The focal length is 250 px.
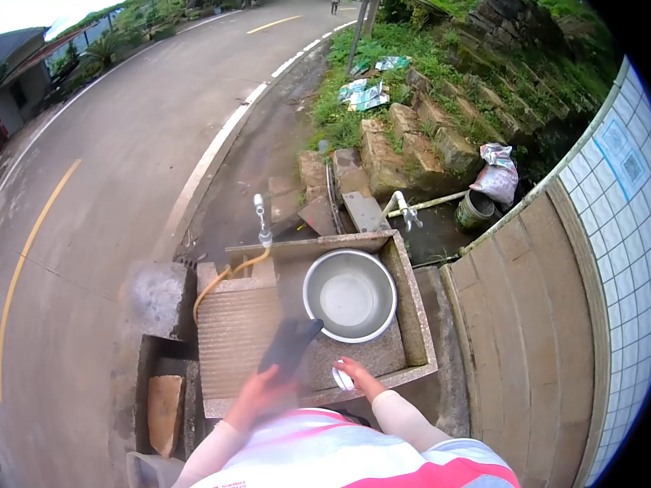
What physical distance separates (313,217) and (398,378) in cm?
165.9

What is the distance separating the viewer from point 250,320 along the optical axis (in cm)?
78.0

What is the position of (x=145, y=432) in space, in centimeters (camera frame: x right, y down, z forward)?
(-53.8, 60.9, 46.4)

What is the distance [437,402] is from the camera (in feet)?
4.154

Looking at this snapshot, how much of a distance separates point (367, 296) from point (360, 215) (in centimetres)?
109.4

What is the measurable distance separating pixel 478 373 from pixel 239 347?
145.0cm

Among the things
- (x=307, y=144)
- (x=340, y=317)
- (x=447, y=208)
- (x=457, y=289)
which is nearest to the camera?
(x=340, y=317)

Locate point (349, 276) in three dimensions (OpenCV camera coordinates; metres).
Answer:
(0.099, 0.134, 1.022)

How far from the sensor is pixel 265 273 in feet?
2.954

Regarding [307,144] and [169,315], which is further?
[307,144]

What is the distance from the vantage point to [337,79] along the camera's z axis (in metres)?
3.072

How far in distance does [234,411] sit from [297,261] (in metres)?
0.660

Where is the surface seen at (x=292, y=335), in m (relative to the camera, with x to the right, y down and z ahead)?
(-0.123, 0.365, 0.945)

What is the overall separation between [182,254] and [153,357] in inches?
63.28

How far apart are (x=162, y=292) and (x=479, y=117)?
2.768 meters

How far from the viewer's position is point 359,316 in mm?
986

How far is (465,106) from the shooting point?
196.2cm

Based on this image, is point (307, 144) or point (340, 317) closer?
point (340, 317)

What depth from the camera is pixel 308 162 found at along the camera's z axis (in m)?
2.399

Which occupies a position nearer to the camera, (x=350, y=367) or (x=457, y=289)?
(x=350, y=367)

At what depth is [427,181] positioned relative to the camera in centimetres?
202.7

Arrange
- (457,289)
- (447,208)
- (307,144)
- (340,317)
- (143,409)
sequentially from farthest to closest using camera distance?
(307,144), (447,208), (457,289), (340,317), (143,409)

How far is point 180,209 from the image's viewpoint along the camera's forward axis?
2.127 m
